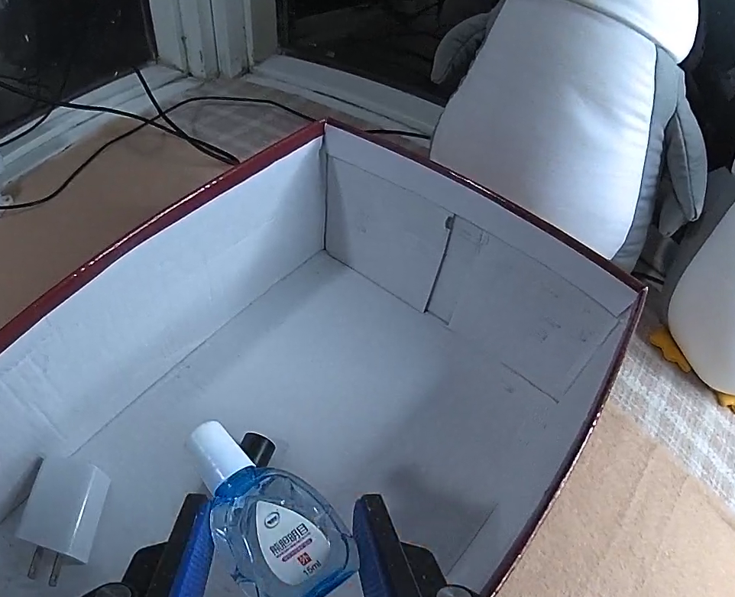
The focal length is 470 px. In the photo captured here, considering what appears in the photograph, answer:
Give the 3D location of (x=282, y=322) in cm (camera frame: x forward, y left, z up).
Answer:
(27.8, 5.1, -1.4)

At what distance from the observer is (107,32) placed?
1.443ft

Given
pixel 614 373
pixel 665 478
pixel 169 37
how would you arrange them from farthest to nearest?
pixel 169 37, pixel 665 478, pixel 614 373

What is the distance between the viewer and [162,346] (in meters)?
0.23

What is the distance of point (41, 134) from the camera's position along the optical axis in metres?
0.41

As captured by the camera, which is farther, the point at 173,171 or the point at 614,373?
the point at 173,171

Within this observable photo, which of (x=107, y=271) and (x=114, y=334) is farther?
(x=114, y=334)

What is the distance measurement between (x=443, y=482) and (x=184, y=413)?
5.55 inches

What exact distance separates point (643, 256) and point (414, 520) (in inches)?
12.51

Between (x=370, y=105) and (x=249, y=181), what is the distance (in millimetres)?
302

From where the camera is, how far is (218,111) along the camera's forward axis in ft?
1.54

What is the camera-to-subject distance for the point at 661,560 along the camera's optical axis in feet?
0.67

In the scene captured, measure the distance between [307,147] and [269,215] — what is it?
44 millimetres

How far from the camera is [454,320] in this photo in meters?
0.28

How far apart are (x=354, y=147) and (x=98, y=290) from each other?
151 mm

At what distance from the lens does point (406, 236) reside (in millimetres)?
271

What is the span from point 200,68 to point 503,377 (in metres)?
0.51

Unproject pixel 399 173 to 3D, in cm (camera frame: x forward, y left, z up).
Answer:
(24.4, -1.9, 6.6)

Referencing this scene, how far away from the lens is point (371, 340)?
10.93 inches

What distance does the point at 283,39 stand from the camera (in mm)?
535

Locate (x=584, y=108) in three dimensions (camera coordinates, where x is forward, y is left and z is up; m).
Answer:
(0.247, -0.133, 0.118)

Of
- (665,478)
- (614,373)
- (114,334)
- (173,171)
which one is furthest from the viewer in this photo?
(173,171)

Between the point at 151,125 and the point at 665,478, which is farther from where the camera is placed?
the point at 151,125
